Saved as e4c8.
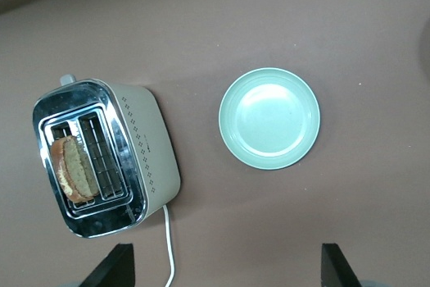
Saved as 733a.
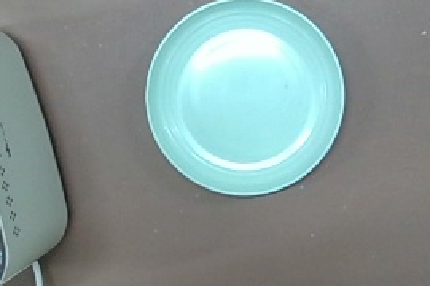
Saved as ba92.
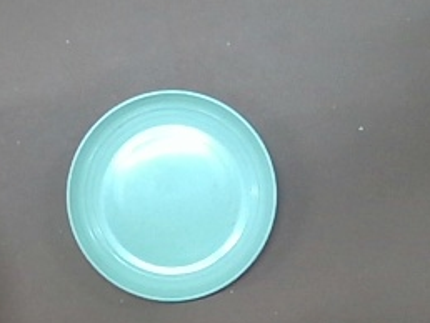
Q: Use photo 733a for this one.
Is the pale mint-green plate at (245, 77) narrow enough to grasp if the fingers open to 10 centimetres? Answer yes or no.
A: no
